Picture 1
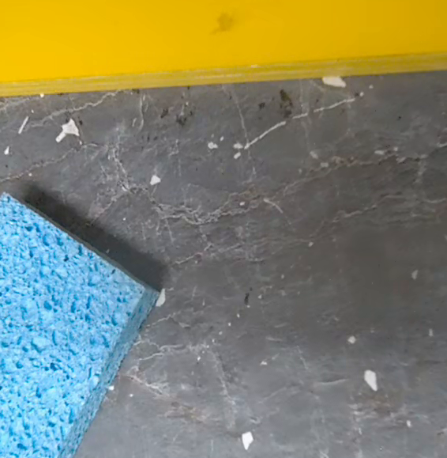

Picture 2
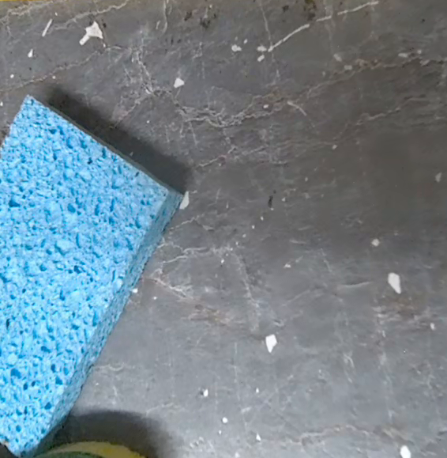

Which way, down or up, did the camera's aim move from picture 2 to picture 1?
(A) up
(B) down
(A) up
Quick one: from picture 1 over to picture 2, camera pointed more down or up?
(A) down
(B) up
(A) down
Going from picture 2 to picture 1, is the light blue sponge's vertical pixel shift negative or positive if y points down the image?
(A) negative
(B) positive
(B) positive
